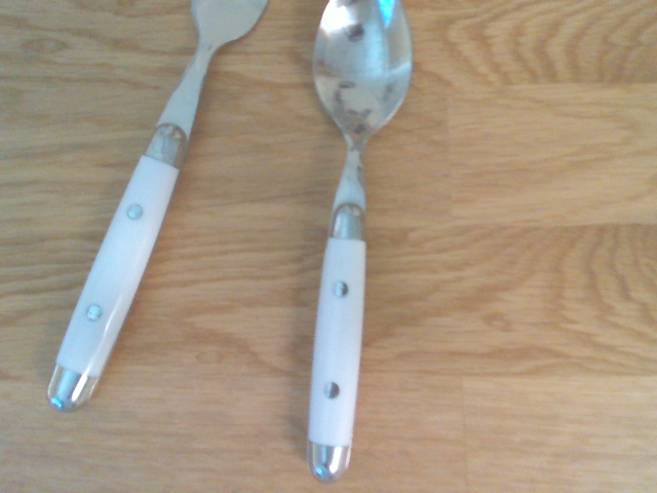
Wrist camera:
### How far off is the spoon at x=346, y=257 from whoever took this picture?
Approximately 20.2 centimeters

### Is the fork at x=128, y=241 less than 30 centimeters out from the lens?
Yes

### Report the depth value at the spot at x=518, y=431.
Approximately 21.0 centimeters

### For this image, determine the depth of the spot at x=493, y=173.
Approximately 22.2 centimeters

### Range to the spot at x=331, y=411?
Approximately 19.4 centimeters

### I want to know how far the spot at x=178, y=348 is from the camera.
Approximately 21.5 centimeters

